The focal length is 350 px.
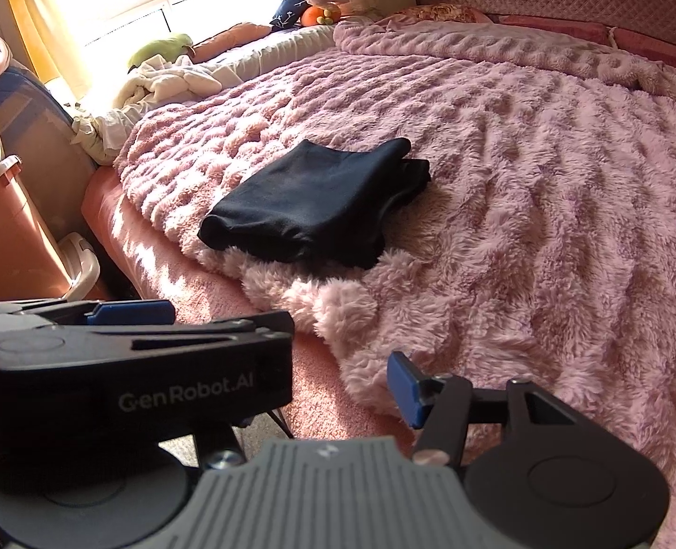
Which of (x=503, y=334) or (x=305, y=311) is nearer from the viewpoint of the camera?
(x=503, y=334)

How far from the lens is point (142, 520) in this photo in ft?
0.13

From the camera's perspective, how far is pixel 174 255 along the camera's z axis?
518mm

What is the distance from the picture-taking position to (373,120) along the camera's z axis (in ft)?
1.97

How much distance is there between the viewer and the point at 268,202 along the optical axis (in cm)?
42.9

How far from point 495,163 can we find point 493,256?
7.55 inches

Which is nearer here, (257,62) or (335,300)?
(335,300)

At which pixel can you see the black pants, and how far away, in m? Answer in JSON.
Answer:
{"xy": [319, 203], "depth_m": 0.377}

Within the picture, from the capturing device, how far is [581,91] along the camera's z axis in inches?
21.09

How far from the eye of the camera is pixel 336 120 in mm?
643

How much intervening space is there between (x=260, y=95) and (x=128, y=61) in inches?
34.48

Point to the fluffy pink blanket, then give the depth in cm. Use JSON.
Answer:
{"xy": [545, 171], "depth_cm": 38.1}

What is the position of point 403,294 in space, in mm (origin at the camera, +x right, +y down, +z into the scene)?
(56, 17, 298)

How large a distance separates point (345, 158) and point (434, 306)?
0.28 meters

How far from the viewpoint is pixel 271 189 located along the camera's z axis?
18.00 inches

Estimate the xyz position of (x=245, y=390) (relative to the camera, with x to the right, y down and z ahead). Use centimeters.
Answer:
(-2.4, 3.0, 8.6)

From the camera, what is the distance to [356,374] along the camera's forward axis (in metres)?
0.25

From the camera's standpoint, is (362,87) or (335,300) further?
(362,87)

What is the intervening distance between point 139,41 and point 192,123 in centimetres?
127.8

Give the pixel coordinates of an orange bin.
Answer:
(4,241)
